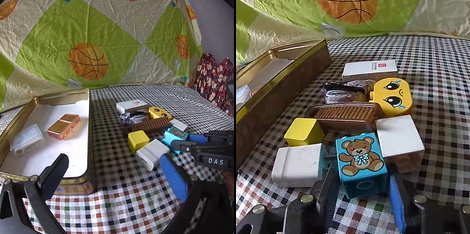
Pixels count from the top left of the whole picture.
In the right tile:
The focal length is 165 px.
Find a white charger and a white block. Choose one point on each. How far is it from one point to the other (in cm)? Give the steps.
White charger: at (299, 164), depth ≈ 13.0 cm
White block: at (399, 137), depth ≈ 12.0 cm
Offset across the image ≈ 8.5 cm
Depth offset = 13.0 - 12.0 = 1.0 cm
Straight-line distance = √(offset across the image² + depth offset²) = √(8.5² + 1.0²) = 8.6 cm
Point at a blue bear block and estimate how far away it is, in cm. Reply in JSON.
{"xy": [360, 163], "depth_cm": 10.9}
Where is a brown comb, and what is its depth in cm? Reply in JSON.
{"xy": [346, 116], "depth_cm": 14.5}
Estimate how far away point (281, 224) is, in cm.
6.3
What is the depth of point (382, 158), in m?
0.11
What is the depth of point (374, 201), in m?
0.12
